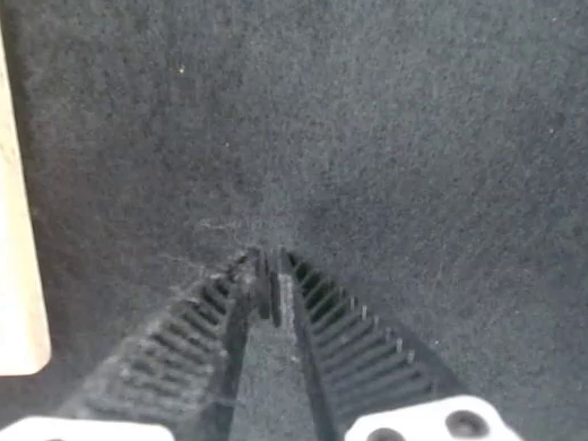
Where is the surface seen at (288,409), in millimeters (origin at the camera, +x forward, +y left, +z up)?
(156, 1, -56)

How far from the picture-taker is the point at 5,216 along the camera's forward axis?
0.139m

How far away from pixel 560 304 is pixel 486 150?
50 millimetres

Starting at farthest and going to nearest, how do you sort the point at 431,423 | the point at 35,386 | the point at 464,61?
the point at 35,386, the point at 464,61, the point at 431,423

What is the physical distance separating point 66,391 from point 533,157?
149mm

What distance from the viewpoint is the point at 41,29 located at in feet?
0.426

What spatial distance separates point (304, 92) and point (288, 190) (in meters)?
0.027

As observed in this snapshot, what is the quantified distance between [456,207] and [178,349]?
83 millimetres

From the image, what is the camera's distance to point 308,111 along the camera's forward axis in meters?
0.134

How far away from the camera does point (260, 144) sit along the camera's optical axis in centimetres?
13.6

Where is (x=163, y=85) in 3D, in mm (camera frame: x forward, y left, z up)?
(133, 34, 35)

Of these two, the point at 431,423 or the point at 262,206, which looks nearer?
the point at 431,423

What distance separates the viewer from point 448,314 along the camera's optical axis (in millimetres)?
149

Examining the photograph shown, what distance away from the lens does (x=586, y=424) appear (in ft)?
0.516

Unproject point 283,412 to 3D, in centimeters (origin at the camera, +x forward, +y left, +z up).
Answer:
(15.7, 0.3, -5.7)

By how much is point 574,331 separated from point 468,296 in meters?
0.033

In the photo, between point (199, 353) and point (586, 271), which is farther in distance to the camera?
point (586, 271)

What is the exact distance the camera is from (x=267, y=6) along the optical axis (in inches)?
4.99

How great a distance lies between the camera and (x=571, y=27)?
0.415 feet

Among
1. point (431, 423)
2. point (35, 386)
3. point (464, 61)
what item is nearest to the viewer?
point (431, 423)

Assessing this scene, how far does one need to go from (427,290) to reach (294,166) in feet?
0.170

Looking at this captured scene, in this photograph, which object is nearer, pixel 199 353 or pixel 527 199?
pixel 199 353

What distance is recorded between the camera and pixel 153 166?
13.8 centimetres
